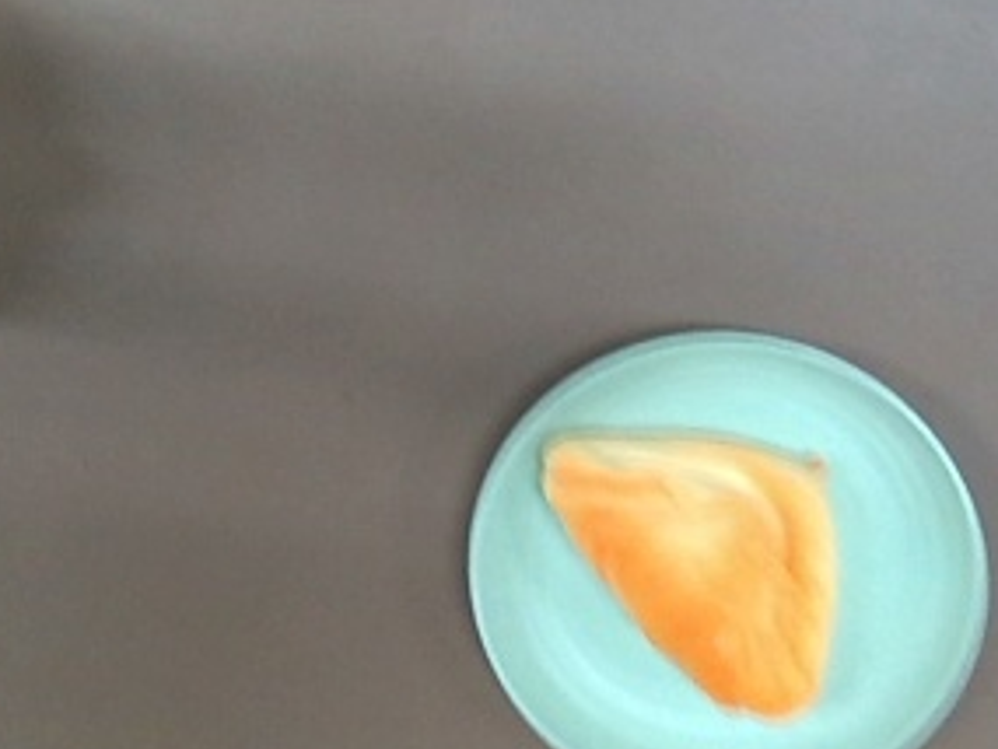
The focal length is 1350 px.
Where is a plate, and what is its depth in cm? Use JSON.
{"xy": [586, 677], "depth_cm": 55.5}
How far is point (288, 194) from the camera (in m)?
0.54
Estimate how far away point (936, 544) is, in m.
0.53
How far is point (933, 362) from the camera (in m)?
0.53
